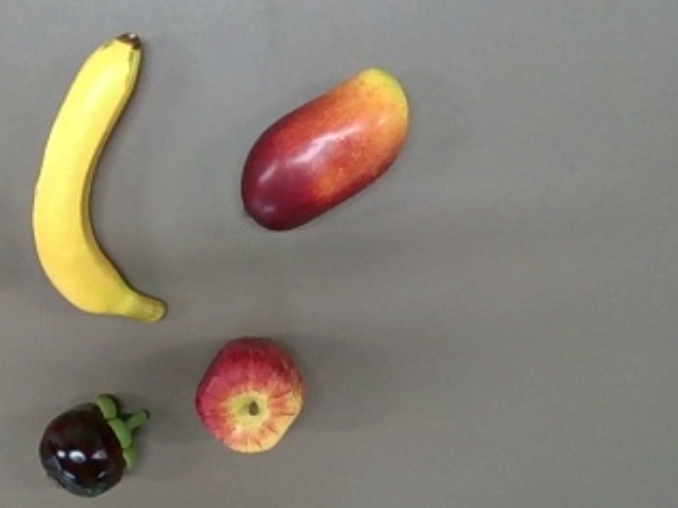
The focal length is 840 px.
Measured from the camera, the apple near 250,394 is 0.533 m away.
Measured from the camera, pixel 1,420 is 0.586 m away.
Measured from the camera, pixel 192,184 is 0.559 m away.
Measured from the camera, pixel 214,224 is 0.567 m away.
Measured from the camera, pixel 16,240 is 0.556 m away.
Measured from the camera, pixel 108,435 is 0.553 m away.
